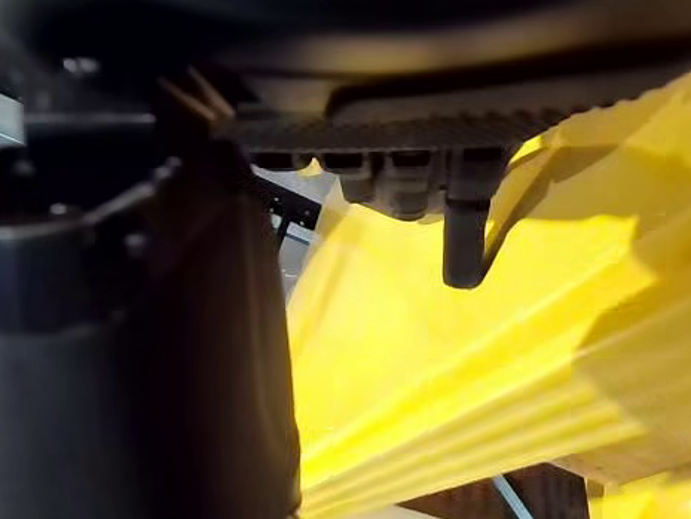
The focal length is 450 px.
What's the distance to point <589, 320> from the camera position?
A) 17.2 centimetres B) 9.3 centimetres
B) 9.3 centimetres
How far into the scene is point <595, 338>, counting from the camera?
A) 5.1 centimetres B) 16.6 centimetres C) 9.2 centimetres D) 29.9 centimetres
C) 9.2 centimetres
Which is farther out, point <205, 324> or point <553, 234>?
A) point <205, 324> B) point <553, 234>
B) point <553, 234>
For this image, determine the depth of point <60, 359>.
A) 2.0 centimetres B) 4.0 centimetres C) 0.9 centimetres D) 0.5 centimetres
B) 4.0 centimetres
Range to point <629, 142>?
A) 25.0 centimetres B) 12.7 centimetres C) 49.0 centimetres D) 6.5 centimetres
B) 12.7 centimetres
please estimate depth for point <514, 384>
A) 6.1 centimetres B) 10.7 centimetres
B) 10.7 centimetres
